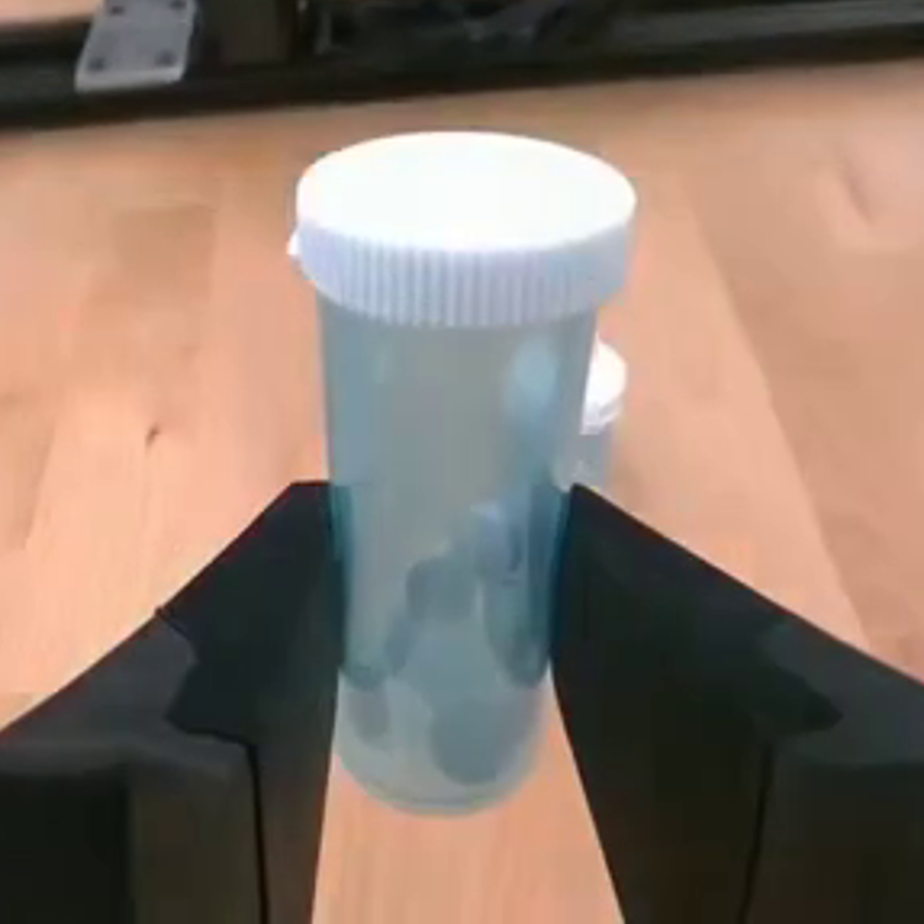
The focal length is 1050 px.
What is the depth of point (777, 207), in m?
0.40
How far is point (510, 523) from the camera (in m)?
0.09
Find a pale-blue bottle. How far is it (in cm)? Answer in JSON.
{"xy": [455, 455], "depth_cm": 8.2}
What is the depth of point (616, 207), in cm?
7.7
